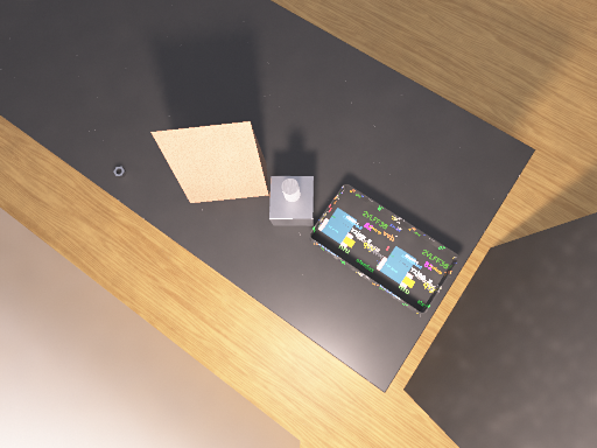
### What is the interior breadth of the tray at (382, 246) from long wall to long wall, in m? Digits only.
0.118

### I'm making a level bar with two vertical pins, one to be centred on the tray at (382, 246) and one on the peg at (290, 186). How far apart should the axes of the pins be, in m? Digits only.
0.182

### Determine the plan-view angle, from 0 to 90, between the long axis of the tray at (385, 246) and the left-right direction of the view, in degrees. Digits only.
35

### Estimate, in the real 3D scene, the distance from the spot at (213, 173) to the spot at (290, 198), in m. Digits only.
0.146

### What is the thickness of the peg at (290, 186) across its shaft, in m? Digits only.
0.028

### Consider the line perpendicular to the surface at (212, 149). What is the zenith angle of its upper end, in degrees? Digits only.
70

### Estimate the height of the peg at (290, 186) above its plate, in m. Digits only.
0.046

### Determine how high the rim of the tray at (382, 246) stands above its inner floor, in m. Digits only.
0.028

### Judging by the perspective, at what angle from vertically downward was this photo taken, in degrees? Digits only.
12

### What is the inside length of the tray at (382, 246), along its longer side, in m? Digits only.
0.236

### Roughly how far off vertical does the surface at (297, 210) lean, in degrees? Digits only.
90

